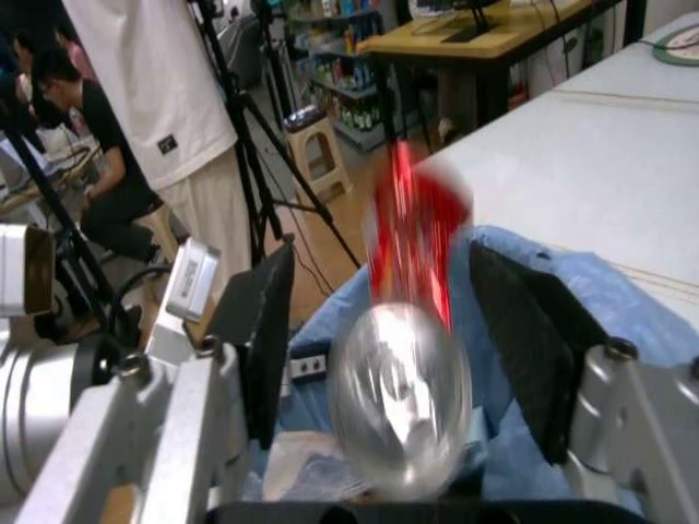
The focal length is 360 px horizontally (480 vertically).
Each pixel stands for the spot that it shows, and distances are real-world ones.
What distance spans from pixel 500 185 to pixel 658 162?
19.7 centimetres

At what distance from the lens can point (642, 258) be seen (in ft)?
1.237

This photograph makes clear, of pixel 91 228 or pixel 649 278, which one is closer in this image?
pixel 649 278

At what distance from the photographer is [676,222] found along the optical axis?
0.394 metres

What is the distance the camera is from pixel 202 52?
3.116ft

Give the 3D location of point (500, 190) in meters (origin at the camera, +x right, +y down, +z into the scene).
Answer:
(0.239, -0.088, 0.550)

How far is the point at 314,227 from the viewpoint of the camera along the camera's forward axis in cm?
238.5

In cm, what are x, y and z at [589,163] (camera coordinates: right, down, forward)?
(36.0, -11.4, 52.2)

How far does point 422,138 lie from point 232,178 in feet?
6.586

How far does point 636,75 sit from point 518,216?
415 mm

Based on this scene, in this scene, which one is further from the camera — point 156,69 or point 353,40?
point 353,40

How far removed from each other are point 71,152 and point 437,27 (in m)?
2.416

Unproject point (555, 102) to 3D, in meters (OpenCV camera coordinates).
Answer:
(0.412, -0.243, 0.695)

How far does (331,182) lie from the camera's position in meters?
2.652

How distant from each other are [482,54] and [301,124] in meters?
1.477

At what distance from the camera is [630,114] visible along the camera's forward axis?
578 millimetres

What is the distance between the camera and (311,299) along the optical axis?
1.881 metres

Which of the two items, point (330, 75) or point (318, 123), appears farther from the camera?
point (330, 75)

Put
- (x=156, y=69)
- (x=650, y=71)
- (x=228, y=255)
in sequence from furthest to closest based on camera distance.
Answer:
1. (x=228, y=255)
2. (x=156, y=69)
3. (x=650, y=71)

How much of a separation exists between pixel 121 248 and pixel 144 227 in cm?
17.4

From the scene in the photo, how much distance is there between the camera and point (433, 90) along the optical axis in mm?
2653

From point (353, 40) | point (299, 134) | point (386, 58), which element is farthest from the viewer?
point (353, 40)

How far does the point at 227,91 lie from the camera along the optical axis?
113.2cm
